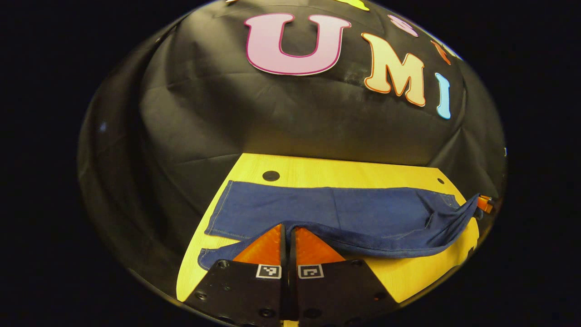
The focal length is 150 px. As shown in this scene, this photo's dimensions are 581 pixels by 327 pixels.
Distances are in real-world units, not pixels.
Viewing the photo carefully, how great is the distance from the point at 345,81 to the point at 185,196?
32.95 inches

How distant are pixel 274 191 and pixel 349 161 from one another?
0.330 m

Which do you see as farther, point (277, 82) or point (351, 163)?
point (351, 163)

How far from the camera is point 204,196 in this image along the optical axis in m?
0.574

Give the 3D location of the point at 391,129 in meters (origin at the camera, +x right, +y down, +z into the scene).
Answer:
(0.373, -0.159, 0.431)

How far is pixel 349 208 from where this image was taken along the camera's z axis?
0.321 meters

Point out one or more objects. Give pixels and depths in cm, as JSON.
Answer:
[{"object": "jeans", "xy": [336, 213], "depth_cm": 30.7}, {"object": "yellow table", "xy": [345, 175], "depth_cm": 45.1}]

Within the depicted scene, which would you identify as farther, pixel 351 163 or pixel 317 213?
pixel 351 163

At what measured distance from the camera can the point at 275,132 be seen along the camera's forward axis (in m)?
0.462

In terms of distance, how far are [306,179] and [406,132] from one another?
0.464 m

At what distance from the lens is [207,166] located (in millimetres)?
507

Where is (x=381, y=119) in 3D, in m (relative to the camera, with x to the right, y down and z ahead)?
(0.316, -0.187, 0.413)

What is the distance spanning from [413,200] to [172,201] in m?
0.957

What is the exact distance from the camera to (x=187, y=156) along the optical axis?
46.2 cm

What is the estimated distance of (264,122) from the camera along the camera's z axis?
438 mm

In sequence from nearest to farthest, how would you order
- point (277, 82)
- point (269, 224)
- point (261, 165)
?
point (269, 224) < point (277, 82) < point (261, 165)

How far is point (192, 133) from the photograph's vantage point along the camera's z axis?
1.395ft

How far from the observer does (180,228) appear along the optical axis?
0.506 meters
